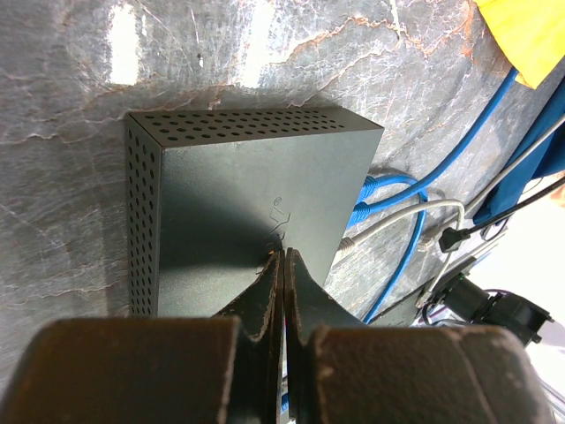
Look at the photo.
[request] How far into the scene is the surface at (273,49), counting from the camera?
a) 24.2 centimetres b) 6.0 centimetres c) 3.0 centimetres d) 12.1 centimetres
[reply] d
[request] Is the distance from the camera to the surface at (57,231) smaller than the distance from the camera to the surface at (329,242)?
a) No b) Yes
[reply] b
[request] depth of the surface at (49,41)
a) 2.0 centimetres b) 3.1 centimetres c) 8.0 centimetres d) 5.0 centimetres
[reply] c
